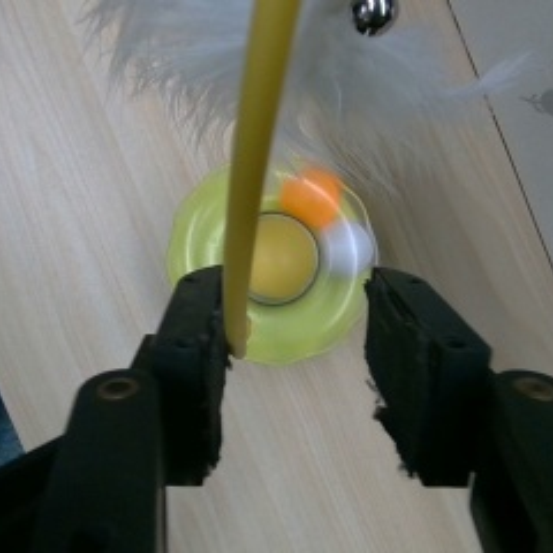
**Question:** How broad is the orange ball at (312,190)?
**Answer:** 0.023 meters

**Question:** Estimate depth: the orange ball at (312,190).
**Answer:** 0.196 meters

